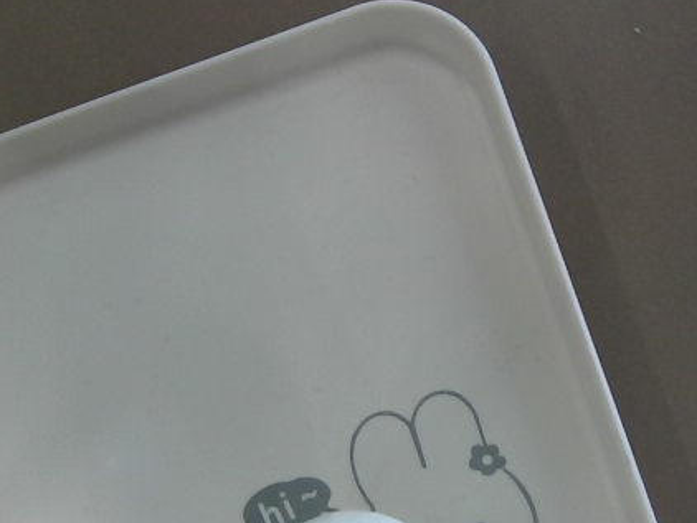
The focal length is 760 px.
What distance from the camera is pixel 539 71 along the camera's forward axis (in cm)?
24.3

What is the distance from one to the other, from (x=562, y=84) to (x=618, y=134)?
0.078ft

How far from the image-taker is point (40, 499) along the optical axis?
25.2 centimetres

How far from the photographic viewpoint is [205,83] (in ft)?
0.848

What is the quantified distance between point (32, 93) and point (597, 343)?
0.208m

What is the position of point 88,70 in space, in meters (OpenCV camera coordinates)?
(-0.088, -0.065, 0.273)

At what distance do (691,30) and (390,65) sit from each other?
95 mm

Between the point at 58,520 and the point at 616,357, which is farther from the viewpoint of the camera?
the point at 58,520

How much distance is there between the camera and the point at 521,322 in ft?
0.758

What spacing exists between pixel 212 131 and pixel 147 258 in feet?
0.154

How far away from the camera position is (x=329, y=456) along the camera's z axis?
236 mm

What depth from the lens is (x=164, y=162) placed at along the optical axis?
26.1cm

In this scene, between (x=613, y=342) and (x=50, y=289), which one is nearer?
(x=613, y=342)

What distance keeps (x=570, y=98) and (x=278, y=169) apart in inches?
3.79

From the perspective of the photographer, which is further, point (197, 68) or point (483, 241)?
point (197, 68)

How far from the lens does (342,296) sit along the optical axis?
243mm

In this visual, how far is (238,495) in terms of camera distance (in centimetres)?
24.0

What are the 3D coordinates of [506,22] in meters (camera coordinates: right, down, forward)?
(0.051, -0.077, 0.247)

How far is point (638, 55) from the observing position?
0.237 m

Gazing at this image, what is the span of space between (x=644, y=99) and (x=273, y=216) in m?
0.123

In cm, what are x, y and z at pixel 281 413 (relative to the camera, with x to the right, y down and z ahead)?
(-2.1, 4.8, 24.1)
